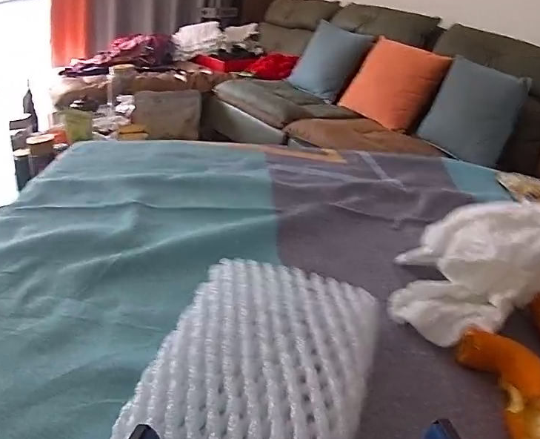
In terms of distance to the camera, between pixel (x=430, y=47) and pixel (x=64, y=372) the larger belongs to pixel (x=430, y=47).
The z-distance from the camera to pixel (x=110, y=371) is 6.6 inches.
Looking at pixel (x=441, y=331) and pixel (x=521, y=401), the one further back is pixel (x=441, y=331).
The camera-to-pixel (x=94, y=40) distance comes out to 124.9 inches.
